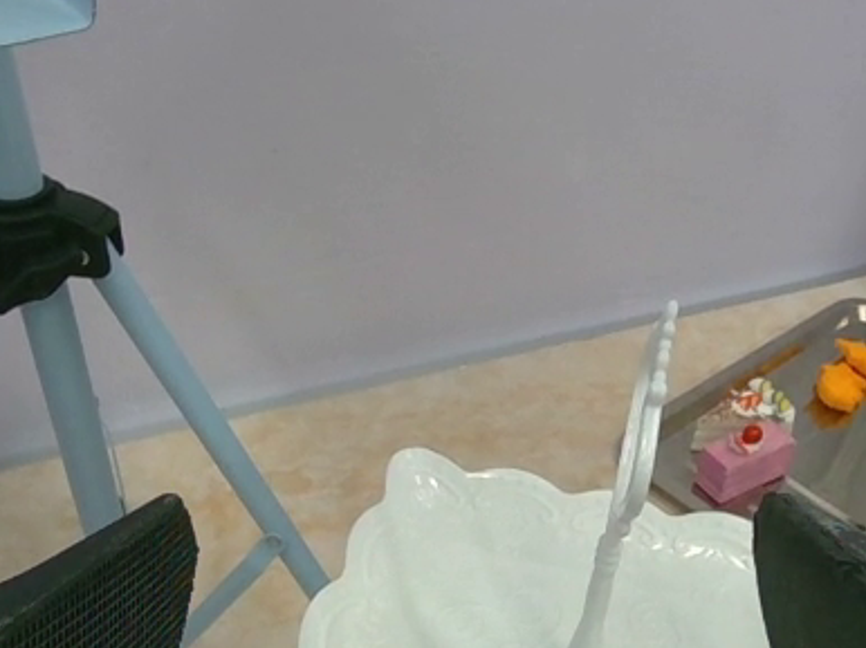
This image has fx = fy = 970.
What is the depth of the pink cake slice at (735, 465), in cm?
67.4
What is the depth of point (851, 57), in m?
0.805
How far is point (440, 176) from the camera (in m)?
0.711
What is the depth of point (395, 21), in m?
0.630
